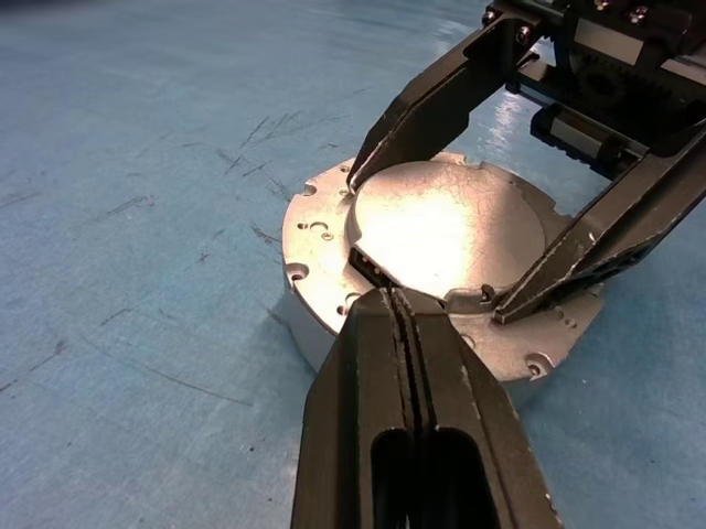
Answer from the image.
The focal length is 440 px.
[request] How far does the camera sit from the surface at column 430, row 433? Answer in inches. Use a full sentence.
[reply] The distance from the camera to the surface at column 430, row 433 is 2.4 inches.
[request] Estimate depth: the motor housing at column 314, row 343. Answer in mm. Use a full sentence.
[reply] The estimated depth of the motor housing at column 314, row 343 from the camera is 114 millimeters.
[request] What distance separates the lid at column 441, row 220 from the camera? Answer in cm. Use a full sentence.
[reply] Looking through the camera, the lid at column 441, row 220 is about 12.2 centimeters away.
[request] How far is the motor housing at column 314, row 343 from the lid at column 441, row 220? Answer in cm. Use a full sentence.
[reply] Measured point to point, the motor housing at column 314, row 343 and the lid at column 441, row 220 are 4.9 centimeters apart.
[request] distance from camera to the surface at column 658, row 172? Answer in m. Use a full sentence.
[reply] In camera coordinates, the surface at column 658, row 172 has a depth of 0.102 meters.
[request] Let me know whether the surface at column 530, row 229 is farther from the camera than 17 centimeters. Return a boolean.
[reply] False
